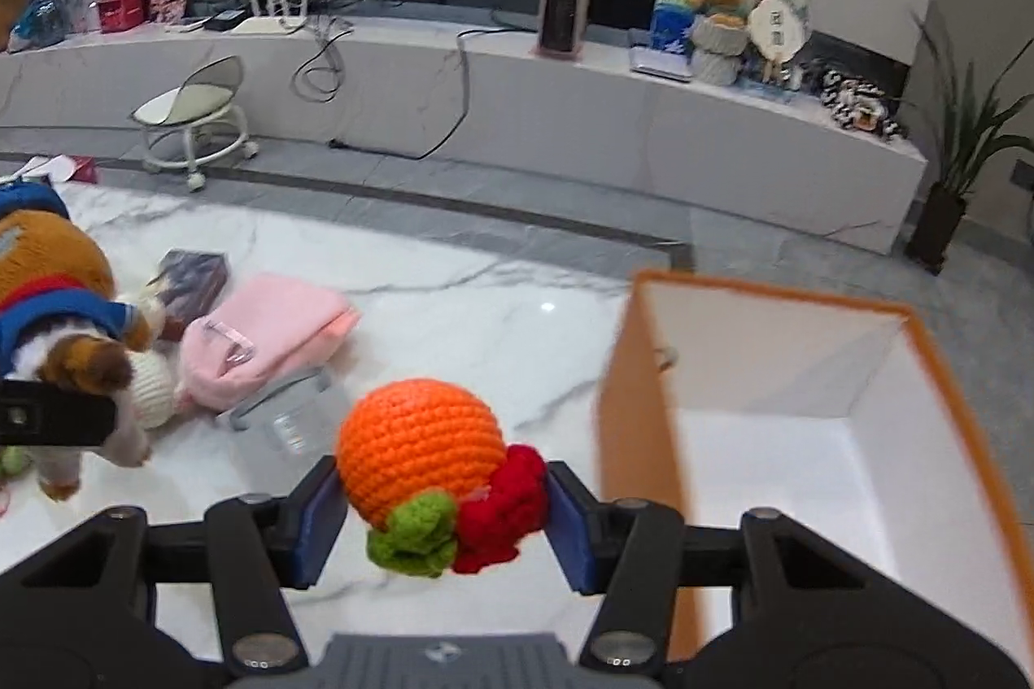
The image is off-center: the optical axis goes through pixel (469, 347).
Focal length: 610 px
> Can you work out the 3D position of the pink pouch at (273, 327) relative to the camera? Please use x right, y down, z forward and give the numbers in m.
(-0.116, -0.001, 0.401)
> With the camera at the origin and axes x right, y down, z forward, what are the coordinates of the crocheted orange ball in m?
(-0.007, 0.023, 0.127)
